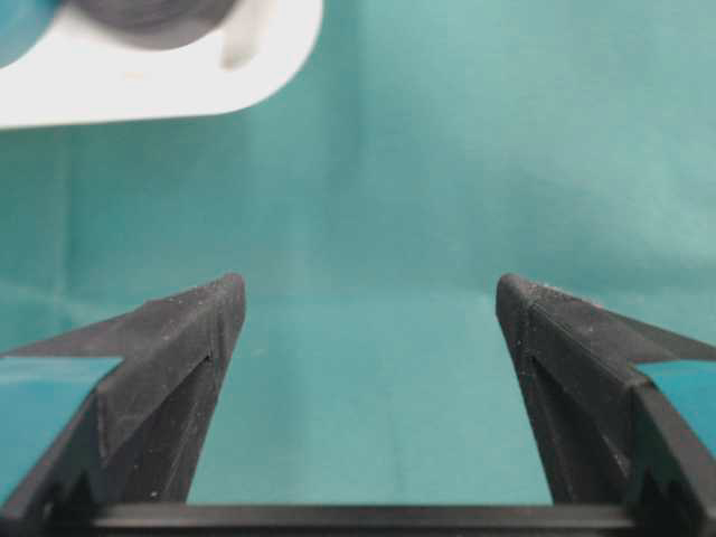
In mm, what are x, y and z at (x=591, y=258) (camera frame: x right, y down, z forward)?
(85, -2, 248)

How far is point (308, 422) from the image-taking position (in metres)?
0.254

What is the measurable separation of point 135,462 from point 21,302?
0.164 meters

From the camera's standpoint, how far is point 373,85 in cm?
25.7

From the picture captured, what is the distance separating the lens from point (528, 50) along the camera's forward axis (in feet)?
0.828

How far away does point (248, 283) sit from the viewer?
257mm

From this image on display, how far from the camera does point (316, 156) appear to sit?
0.844 ft

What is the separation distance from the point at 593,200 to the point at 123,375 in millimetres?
192

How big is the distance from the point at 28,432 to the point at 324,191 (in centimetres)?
18.2

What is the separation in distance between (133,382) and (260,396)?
0.500 ft

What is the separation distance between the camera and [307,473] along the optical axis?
25.3 cm

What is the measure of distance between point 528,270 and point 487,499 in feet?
0.266

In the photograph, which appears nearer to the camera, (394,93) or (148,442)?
(148,442)

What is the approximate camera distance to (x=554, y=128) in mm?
251

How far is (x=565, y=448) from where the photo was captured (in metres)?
0.128

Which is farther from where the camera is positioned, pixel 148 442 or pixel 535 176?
pixel 535 176

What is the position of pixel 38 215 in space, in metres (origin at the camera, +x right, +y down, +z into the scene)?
(-0.115, -0.018, 0.266)

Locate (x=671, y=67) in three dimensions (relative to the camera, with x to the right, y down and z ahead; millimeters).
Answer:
(114, -69, 248)

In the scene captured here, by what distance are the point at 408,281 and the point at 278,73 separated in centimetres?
8.5

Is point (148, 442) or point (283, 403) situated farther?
point (283, 403)

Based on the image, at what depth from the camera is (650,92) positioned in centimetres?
24.8
